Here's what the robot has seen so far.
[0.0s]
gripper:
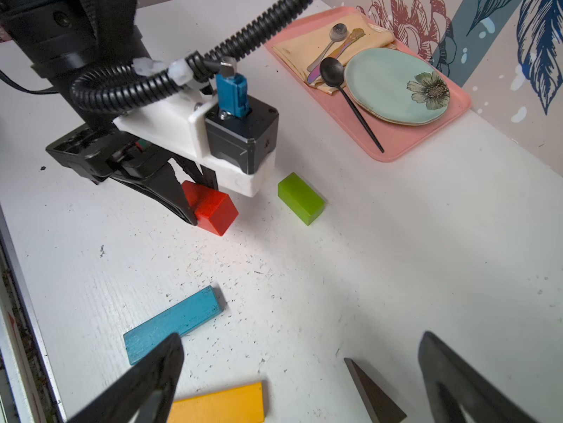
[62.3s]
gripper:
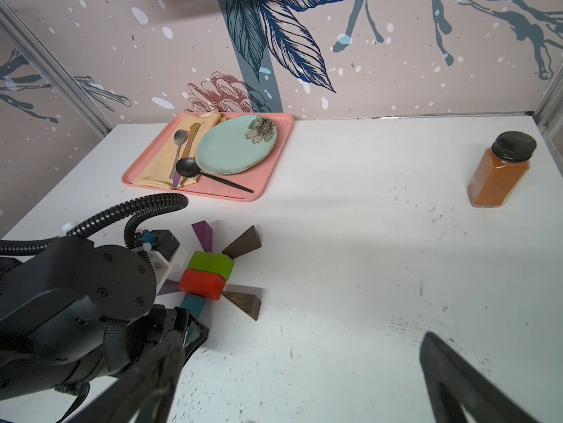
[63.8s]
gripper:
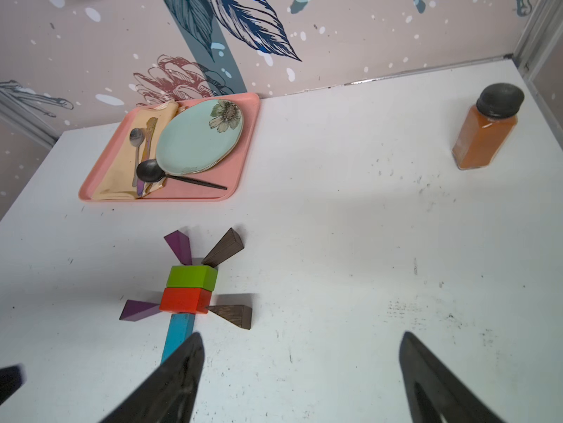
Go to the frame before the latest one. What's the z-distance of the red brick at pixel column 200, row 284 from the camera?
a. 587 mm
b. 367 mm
b
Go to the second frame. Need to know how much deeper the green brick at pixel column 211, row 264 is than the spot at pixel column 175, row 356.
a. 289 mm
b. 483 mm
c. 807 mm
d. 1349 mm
a
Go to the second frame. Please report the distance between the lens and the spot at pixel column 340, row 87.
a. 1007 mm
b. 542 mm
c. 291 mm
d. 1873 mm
b
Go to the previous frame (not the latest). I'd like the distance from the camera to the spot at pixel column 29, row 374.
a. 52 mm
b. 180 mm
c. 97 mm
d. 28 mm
b
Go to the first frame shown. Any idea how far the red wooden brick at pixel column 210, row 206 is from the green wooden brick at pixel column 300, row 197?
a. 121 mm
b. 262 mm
a
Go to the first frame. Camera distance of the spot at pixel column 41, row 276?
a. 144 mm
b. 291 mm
b
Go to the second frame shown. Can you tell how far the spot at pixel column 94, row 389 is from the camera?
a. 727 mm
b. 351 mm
b
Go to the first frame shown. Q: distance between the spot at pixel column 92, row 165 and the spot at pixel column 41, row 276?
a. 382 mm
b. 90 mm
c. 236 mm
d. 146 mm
c
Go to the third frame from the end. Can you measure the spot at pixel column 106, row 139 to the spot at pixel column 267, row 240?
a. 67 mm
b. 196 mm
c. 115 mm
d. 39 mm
b
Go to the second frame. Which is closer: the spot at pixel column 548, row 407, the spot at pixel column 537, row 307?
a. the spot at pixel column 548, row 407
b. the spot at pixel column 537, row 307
a
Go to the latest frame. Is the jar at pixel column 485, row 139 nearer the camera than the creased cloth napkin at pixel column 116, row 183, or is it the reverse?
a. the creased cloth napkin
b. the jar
b
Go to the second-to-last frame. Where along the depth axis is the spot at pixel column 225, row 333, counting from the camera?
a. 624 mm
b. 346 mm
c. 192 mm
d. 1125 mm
b
